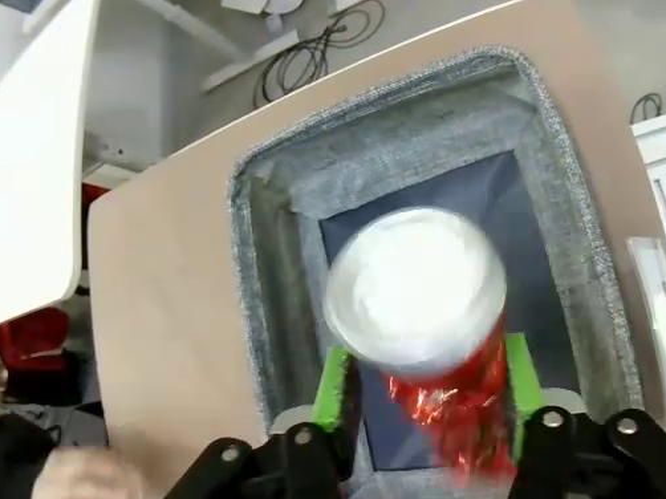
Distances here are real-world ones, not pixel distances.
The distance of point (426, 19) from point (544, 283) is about 126.2 centimeters.
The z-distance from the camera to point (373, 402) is 34.3 centimeters.
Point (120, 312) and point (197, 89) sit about 153.1 centimeters from each other.
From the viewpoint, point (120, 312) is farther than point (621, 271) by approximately 23.9 centimeters.
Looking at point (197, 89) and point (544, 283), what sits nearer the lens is point (544, 283).
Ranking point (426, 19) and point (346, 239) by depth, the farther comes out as point (426, 19).
